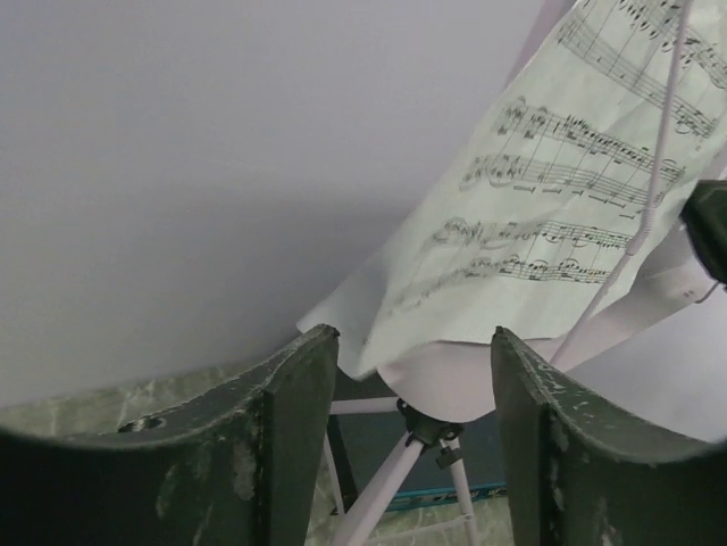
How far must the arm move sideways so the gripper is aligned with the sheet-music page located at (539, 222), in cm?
4.8 centimetres to the right
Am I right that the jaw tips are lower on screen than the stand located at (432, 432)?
no
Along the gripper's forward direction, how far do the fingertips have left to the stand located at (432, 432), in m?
approximately 0.079 metres
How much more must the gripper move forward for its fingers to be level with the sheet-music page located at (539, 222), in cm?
approximately 6.1 centimetres
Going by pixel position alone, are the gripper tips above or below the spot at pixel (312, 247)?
below
